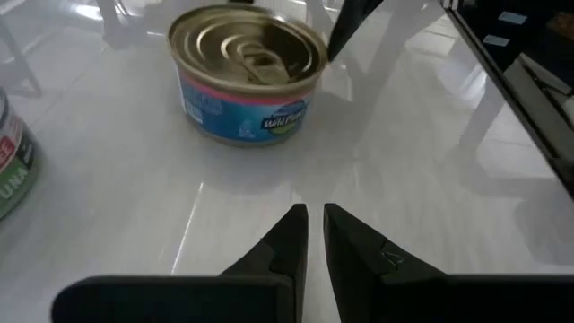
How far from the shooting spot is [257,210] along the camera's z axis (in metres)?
0.14

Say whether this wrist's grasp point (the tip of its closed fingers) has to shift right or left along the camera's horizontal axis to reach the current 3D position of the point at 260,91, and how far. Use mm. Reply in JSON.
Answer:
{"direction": "left", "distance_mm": 23}

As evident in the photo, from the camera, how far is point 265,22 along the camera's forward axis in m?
0.17

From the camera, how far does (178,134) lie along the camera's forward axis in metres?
0.16

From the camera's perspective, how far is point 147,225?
0.413 ft

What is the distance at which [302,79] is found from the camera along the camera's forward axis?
14.5 centimetres

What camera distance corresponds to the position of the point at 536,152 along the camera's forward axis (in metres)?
0.21

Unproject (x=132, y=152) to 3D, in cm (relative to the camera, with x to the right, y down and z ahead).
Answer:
(-8.1, -0.6, 14.8)

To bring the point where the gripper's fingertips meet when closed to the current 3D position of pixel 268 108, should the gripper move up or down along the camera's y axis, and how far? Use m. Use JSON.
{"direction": "up", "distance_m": 0.047}

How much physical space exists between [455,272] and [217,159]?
13.1 cm

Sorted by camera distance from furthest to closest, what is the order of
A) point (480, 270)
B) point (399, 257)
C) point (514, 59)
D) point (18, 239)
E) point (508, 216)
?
point (514, 59) > point (508, 216) > point (480, 270) > point (18, 239) > point (399, 257)

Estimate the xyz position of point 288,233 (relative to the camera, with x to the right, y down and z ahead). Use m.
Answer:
(0.000, 0.019, 0.078)

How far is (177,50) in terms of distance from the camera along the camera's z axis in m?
0.14

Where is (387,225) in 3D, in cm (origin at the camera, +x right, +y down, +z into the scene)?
(5.0, 3.1, 14.8)

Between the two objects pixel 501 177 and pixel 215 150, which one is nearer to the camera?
pixel 215 150

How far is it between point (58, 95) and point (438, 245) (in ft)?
0.73

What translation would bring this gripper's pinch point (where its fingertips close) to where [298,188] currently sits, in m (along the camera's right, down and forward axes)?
(-0.006, -0.006, 0.043)

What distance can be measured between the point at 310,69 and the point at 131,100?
0.11m

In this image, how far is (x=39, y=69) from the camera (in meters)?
0.17

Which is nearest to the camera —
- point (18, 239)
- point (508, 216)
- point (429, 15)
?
point (18, 239)

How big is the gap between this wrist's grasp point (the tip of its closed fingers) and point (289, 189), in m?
0.04

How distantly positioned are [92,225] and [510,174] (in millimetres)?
240

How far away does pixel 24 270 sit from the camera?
10.7cm

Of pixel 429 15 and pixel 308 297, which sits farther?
pixel 429 15

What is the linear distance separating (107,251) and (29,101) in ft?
0.35

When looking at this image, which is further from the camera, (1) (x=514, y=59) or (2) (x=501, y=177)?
(1) (x=514, y=59)

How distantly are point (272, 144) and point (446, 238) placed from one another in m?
0.10
